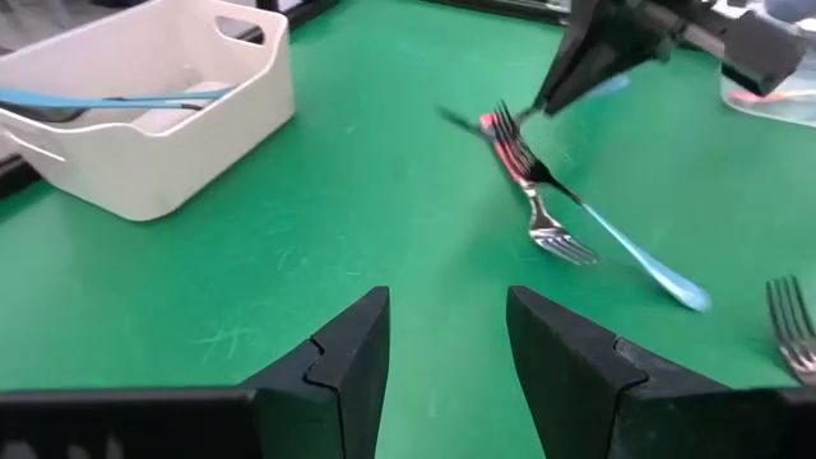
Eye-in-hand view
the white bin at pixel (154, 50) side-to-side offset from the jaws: 24.8 cm to the left
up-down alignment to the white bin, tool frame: 8.6 cm up
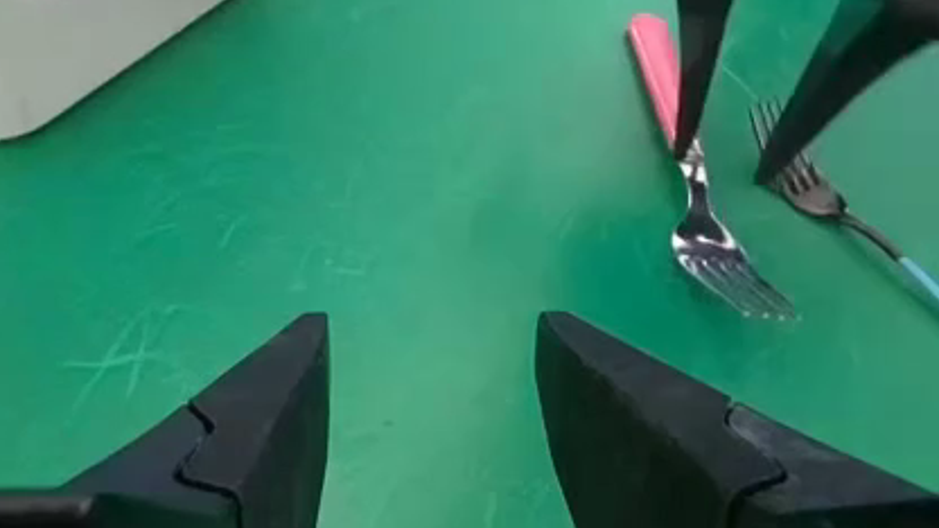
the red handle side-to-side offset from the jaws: 12.1 cm to the right
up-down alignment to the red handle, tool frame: 2.0 cm up
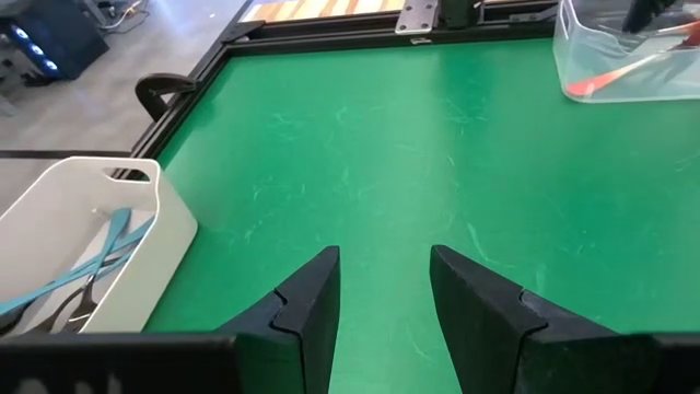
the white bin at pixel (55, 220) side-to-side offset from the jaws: 30.9 cm to the left
